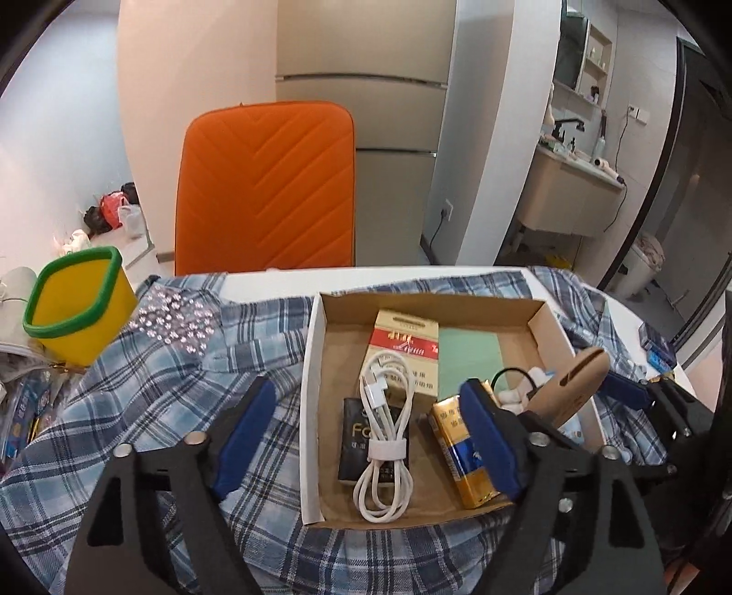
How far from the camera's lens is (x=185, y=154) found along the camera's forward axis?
0.404 m

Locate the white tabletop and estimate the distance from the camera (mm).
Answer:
(270,284), 311 mm

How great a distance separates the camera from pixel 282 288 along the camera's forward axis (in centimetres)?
30.6

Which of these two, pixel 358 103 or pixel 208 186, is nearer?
pixel 208 186

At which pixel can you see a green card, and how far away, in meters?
(469, 362), 0.239 meters

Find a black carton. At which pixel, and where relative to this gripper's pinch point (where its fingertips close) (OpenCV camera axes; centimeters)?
(350, 440), offset (-0.9, 5.6, 4.4)

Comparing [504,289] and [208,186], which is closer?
[504,289]

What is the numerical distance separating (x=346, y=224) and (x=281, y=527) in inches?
16.73

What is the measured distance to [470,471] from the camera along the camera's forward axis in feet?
0.518

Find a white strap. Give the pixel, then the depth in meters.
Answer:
(382, 440), 0.158 meters

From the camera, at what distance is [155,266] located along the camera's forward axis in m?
1.443

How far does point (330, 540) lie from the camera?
0.466 ft

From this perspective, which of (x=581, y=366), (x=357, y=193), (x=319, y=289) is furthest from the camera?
(x=357, y=193)

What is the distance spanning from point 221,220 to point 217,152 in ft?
0.444

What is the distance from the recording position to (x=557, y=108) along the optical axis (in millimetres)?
1063

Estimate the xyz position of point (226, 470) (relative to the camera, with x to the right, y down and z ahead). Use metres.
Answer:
(-0.038, 0.046, 0.061)

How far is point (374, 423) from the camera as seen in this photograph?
0.532ft

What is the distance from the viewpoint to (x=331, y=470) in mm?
173

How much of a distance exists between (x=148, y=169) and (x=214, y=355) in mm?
1508

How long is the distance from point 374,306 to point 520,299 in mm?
154

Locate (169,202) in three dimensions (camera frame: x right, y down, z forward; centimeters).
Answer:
(-108.9, -57.4, 121.5)
